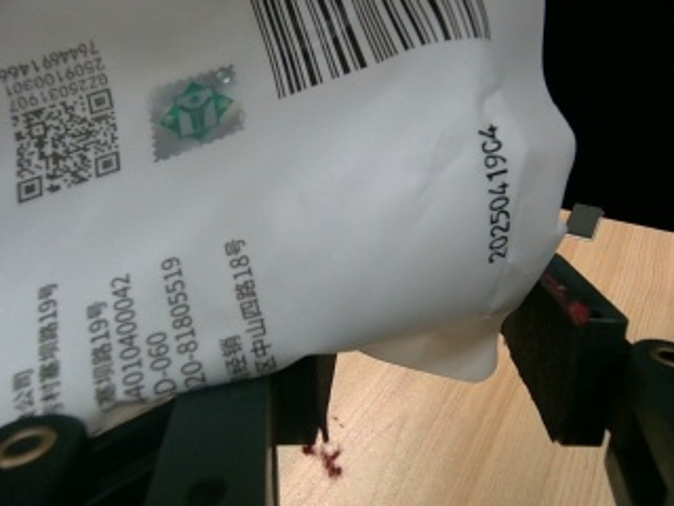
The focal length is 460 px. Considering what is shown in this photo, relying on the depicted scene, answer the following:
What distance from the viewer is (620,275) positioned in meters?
0.28

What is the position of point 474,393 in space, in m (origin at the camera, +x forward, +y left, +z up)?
(0.222, -0.069, -0.070)

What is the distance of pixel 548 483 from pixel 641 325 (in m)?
0.12

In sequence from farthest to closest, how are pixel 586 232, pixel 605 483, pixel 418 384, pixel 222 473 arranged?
1. pixel 586 232
2. pixel 418 384
3. pixel 605 483
4. pixel 222 473

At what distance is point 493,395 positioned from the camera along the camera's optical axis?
220 millimetres

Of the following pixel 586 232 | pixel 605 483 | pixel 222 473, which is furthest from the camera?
pixel 586 232

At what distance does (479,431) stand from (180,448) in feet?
0.60

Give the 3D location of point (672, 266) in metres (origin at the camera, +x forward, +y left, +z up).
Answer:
(0.282, -0.222, -0.009)

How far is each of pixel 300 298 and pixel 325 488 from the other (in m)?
0.16

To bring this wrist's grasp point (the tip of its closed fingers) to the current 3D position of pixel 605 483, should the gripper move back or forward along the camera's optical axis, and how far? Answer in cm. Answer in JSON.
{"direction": "forward", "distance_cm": 6.6}

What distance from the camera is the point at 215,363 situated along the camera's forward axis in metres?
0.07

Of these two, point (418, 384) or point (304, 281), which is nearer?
point (304, 281)

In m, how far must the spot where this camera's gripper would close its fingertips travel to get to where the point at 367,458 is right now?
0.12

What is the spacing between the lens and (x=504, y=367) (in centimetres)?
23.2

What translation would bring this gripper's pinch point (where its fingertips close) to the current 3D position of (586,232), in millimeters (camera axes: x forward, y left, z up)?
(208, -163, 22)

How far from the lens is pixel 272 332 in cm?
6.4

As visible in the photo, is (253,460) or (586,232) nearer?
(253,460)

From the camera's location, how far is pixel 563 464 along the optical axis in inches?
7.35

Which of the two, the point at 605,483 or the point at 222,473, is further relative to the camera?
the point at 605,483

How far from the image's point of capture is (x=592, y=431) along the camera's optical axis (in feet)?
0.24

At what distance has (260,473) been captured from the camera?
50 millimetres

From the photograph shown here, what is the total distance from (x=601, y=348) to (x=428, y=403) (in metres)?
0.17

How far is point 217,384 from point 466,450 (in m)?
0.17

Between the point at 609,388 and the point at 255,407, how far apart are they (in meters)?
0.06

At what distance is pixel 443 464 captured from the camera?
19.5 centimetres

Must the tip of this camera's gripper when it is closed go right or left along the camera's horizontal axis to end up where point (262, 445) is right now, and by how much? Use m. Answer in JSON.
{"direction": "left", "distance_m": 0.029}

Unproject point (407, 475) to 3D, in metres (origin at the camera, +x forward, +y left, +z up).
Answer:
(0.194, -0.030, -0.095)
